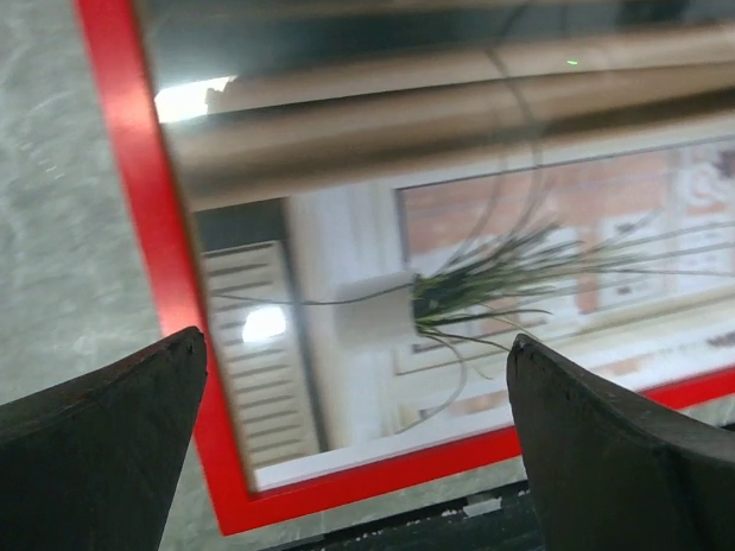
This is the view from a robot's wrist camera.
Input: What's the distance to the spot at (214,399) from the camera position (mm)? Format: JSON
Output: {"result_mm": 295}
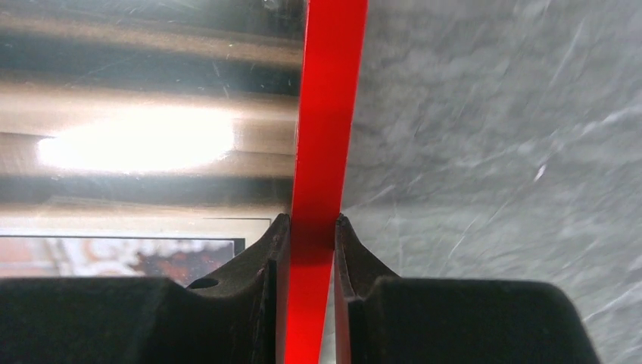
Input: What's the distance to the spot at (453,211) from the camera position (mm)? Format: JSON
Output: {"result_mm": 182}
